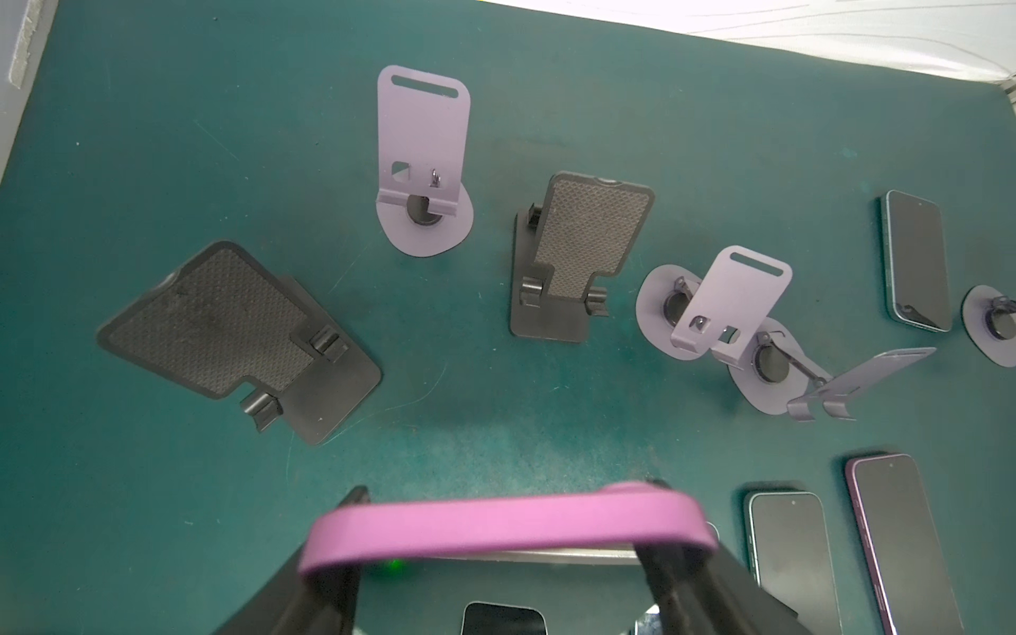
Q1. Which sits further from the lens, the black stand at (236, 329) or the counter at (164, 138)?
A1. The counter.

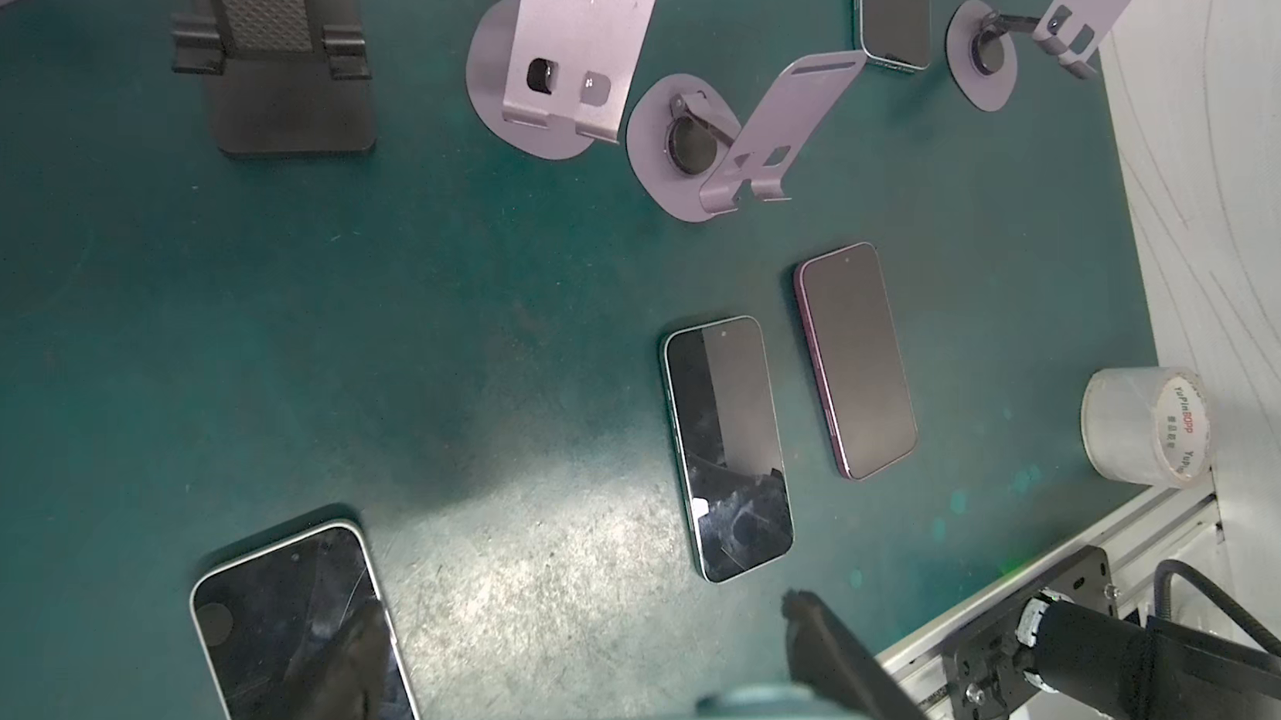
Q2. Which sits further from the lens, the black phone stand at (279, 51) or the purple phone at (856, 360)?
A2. The purple phone.

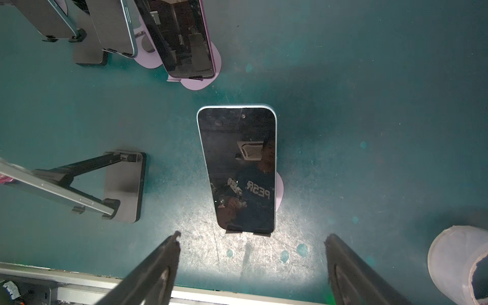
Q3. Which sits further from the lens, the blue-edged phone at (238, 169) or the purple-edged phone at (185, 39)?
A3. The purple-edged phone.

